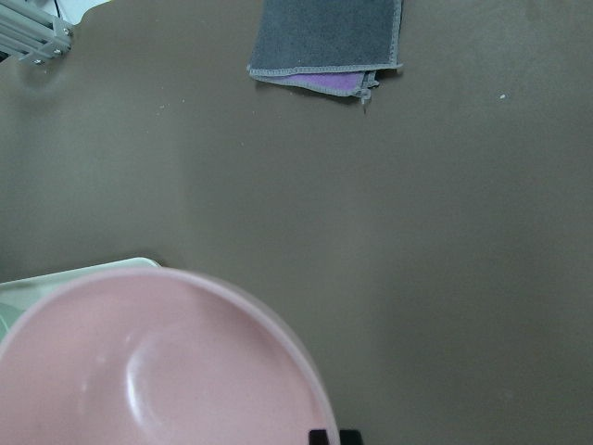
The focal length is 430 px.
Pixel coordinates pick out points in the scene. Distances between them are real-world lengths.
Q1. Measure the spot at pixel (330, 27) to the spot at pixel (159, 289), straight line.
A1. Best guess: 277 mm.

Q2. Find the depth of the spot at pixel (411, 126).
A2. 342 mm or so.

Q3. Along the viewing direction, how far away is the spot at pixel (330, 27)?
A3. The camera is 365 mm from the spot at pixel (330, 27).

